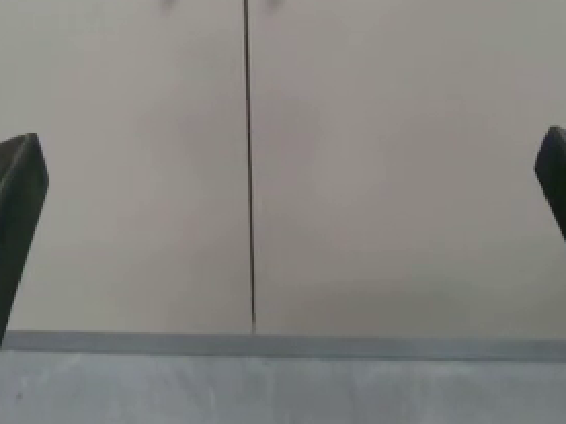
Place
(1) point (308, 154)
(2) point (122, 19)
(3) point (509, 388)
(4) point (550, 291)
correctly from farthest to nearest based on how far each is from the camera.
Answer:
(3) point (509, 388), (4) point (550, 291), (1) point (308, 154), (2) point (122, 19)

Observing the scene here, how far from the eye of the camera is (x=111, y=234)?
645 millimetres

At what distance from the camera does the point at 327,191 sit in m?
0.621

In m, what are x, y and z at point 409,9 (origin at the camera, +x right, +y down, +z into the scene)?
(0.094, -0.155, 0.507)

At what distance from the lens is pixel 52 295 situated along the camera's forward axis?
27.50 inches

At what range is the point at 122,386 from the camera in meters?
0.827

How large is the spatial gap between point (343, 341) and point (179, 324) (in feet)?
0.709

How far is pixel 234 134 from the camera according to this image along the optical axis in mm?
573

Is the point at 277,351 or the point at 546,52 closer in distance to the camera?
the point at 546,52

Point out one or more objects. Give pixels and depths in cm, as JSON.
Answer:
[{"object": "double cabinet doors", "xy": [249, 113], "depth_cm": 56.3}]

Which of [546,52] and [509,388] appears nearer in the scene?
[546,52]

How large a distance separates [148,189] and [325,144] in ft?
0.548

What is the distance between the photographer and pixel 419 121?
57.4cm

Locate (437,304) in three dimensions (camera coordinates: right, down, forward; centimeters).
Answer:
(16.2, 9.8, 72.6)

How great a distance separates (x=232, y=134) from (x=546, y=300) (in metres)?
0.390

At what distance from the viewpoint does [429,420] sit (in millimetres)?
806

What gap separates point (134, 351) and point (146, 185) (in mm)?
326

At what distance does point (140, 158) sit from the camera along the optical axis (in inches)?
23.12
